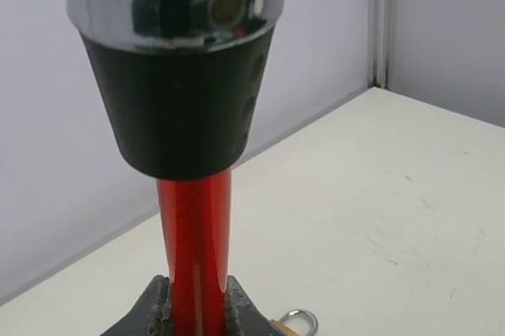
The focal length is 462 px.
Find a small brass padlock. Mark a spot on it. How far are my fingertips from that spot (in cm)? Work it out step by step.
Where the fingertips would meet: at (200, 286), depth ~ 14.9 cm
Small brass padlock: at (296, 324), depth ~ 47.4 cm
Forward = object depth - fingertip depth = 47.4 - 14.9 = 32.5 cm
Right of the fingertips ~ 9.9 cm
Down from the fingertips ~ 7.9 cm
Total distance = sqrt(forward**2 + right**2 + down**2) = sqrt(32.5**2 + 9.9**2 + 7.9**2) = 34.9 cm
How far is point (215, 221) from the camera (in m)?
0.096
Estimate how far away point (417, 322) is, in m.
0.444
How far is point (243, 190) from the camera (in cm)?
65.7
